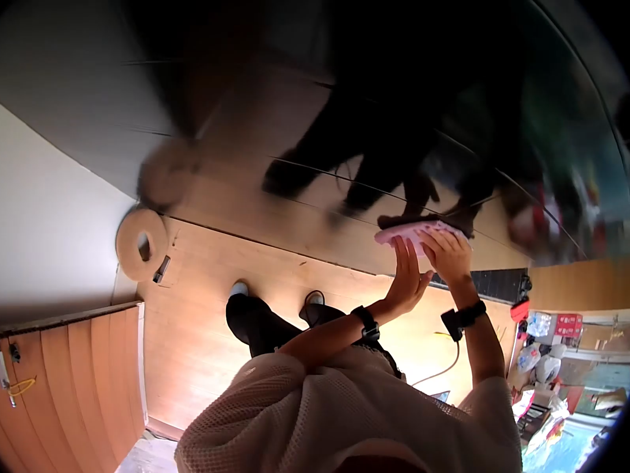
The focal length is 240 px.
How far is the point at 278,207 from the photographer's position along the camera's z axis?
50.57 inches

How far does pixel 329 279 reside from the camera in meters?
1.323

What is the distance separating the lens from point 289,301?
4.051ft

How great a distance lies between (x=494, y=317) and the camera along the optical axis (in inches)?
62.37

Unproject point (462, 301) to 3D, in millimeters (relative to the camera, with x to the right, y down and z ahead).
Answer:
(286, 123, 391)

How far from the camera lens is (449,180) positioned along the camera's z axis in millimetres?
1891

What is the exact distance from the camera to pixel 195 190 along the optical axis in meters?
1.143

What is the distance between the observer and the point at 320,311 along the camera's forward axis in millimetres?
1177

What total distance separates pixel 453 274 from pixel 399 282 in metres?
0.113

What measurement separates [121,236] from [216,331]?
0.722 m

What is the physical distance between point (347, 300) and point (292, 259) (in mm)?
394

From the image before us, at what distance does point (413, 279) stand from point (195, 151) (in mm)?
1171

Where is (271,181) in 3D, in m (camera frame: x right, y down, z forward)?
(-0.222, -0.280, 1.207)

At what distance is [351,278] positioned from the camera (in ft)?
4.452

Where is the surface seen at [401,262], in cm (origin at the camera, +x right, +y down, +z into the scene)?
(17.3, 5.1, 45.7)

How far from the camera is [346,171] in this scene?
0.780 m
